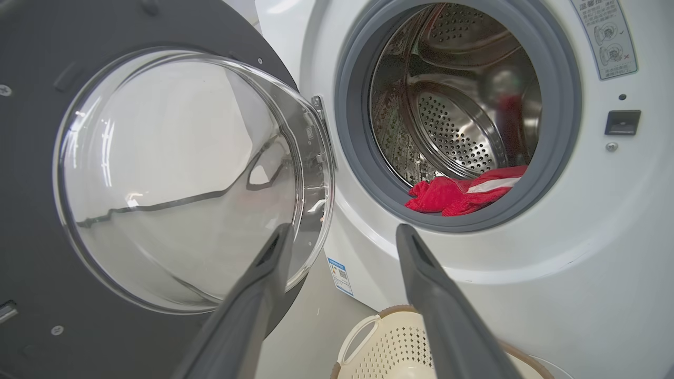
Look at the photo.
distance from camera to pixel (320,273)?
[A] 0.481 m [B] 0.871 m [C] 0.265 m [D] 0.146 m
B
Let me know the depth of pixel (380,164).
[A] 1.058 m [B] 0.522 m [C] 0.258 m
B
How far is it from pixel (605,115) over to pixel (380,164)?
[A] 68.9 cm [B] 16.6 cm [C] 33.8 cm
C
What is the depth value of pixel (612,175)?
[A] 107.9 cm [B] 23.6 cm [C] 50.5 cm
B
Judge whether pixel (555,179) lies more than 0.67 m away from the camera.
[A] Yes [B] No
B
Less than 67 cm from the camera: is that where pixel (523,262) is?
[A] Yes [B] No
A
